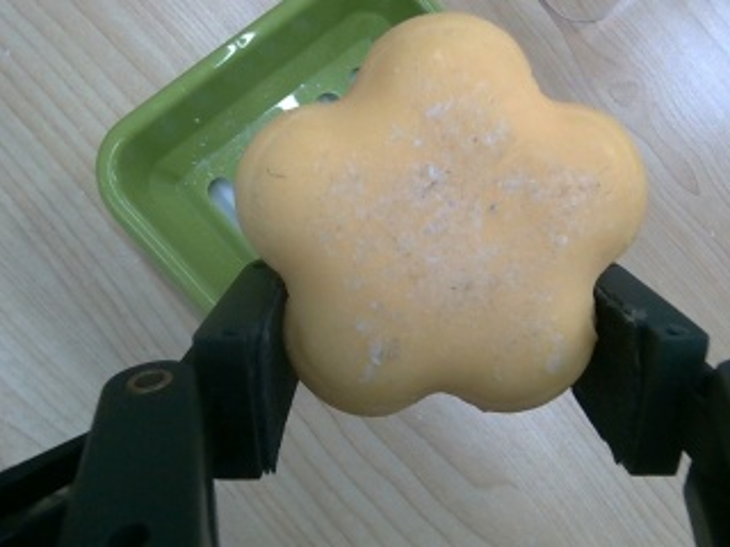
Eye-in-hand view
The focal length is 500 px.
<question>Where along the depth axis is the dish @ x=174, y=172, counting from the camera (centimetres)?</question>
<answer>It's 16.7 cm away.</answer>
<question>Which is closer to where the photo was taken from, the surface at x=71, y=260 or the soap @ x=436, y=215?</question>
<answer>Should be the soap @ x=436, y=215.</answer>
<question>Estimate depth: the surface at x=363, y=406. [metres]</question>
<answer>0.079 m.</answer>
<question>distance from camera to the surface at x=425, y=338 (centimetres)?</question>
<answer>Its depth is about 7.5 cm.</answer>
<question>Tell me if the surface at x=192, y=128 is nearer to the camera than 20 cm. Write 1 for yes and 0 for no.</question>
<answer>1</answer>
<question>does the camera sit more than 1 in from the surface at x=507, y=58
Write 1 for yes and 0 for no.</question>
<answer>1</answer>
